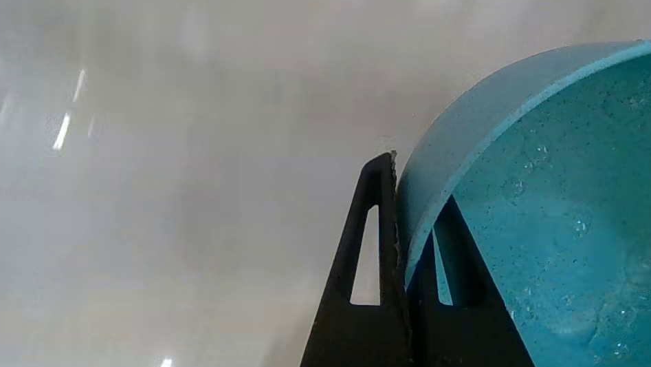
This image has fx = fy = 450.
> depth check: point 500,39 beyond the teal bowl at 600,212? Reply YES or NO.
YES
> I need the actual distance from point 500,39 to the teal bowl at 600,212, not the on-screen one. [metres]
Somewhere around 0.190 m.
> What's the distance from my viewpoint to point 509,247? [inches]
About 6.0 in.
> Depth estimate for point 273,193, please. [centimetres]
Roughly 34.0 cm from the viewpoint.
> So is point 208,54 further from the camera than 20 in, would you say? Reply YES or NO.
NO
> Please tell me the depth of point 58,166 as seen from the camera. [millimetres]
Depth: 360 mm.
